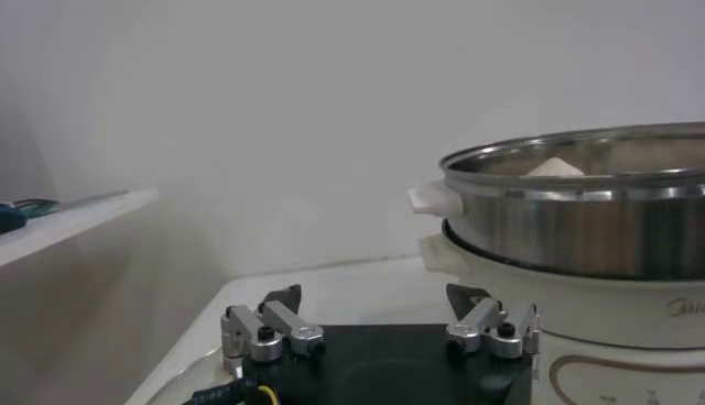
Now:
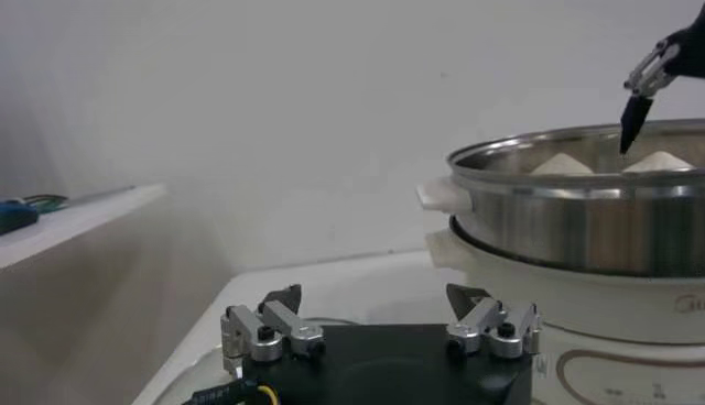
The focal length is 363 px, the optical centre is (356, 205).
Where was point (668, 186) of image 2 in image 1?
[659, 188]
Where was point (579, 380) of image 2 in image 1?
[573, 386]
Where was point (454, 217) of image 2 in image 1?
[446, 221]
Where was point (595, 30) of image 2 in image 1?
[588, 36]
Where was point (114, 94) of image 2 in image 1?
[107, 97]
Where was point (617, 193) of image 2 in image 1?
[609, 195]
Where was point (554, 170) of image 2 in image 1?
[547, 173]
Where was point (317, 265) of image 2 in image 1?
[311, 271]
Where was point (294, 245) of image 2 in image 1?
[288, 251]
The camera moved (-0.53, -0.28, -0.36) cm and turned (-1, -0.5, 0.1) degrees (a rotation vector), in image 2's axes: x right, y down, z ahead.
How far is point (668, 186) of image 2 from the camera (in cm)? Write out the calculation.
In image 1: (659, 188)
Lens distortion: small
Corrected for the turn = (659, 188) rotated by (1, 0.5, -0.1) degrees = (665, 181)
Disparity in y = 181 - 186 = -5 px, too small to triangulate
Depth ~ 22.3 cm
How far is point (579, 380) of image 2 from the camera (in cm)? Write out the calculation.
In image 1: (573, 386)
Lens distortion: small
Corrected for the turn = (573, 386) rotated by (1, 0.5, -0.1) degrees = (576, 379)
Disparity in x = 576 - 579 = -3 px, too small to triangulate
Depth ~ 28.3 cm
